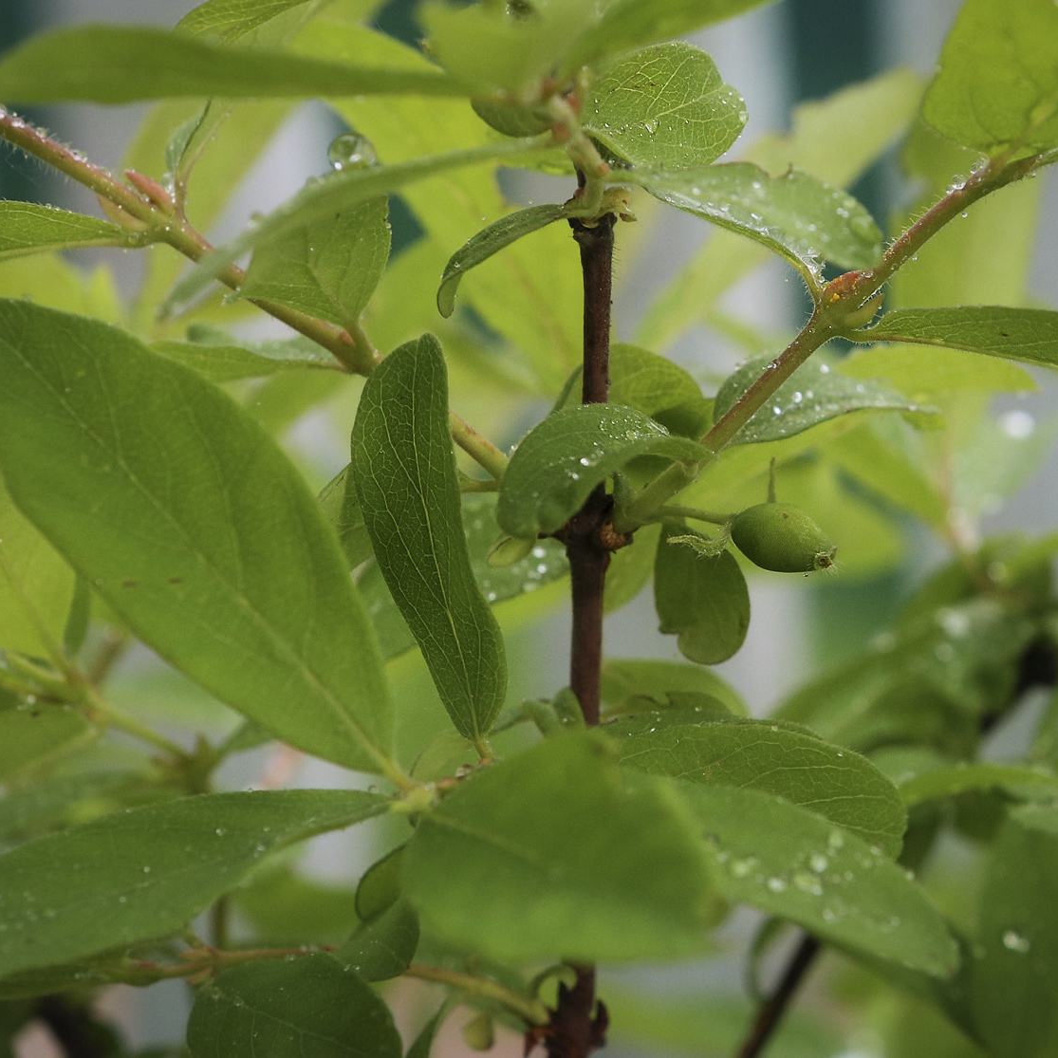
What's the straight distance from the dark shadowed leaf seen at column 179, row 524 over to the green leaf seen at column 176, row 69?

~5 centimetres.

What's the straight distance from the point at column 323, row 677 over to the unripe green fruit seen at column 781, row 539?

~5 centimetres.

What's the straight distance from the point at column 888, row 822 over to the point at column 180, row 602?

~8 centimetres.

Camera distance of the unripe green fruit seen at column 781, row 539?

~19 centimetres.

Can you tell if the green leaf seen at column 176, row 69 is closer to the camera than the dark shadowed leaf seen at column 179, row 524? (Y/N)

Y.

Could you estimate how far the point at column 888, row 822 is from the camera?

~19 centimetres.

